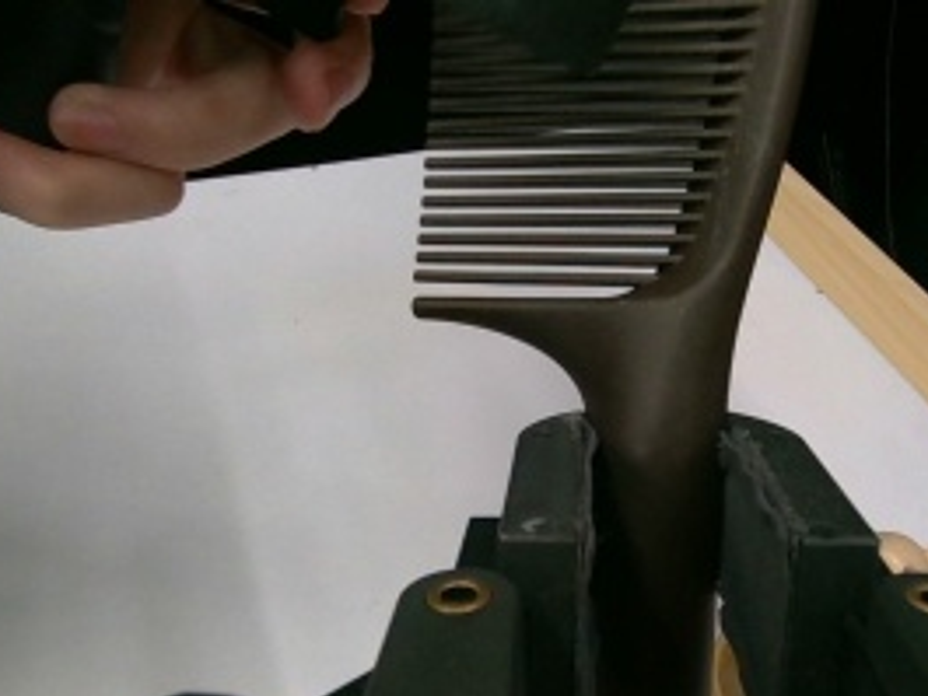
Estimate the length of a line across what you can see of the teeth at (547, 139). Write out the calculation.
True span ≈ 3.3 cm
Opposite edges: (428, 137), (719, 144)
Span in pixels = √((719 - 428)² + (144 - 137)²) = 291 px
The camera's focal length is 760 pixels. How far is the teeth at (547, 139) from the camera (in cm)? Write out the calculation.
Depth = focal length · true span / span in pixels = 760 · 3.3 / 291 = 8.6 cm
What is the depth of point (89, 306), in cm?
37.7
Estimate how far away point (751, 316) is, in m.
0.433
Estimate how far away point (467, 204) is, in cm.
8.7
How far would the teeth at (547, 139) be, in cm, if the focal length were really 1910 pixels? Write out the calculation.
Depth = focal length · true span / span in pixels = 1910 · 3.3 / 291 = 21.7 cm
